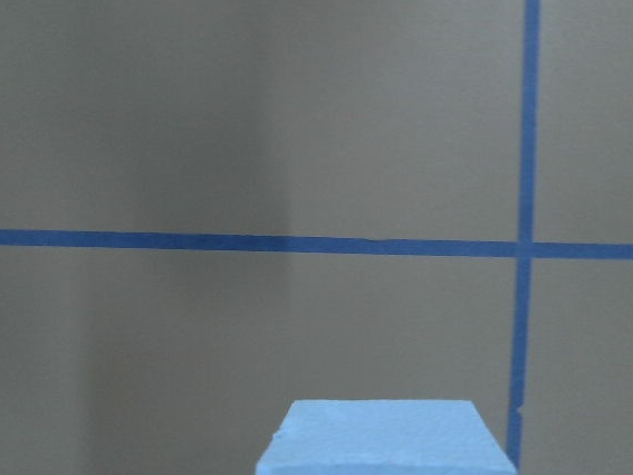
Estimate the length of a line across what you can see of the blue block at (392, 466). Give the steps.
Physical size ≈ 5.6 cm
Edge pixels: (257, 466), (511, 466)
Apparent size = 511 - 257 = 254 px
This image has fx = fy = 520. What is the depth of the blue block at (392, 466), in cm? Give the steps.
Distance from the camera = focal length * physical size / apparent size = 520 * 5.6 / 254 = 11.5 cm
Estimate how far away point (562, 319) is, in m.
0.329
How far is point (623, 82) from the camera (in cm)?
31.7
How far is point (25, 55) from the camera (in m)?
0.315
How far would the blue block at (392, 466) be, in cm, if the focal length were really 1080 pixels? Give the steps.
Distance from the camera = focal length * physical size / apparent size = 1080 * 5.6 / 254 = 23.8 cm
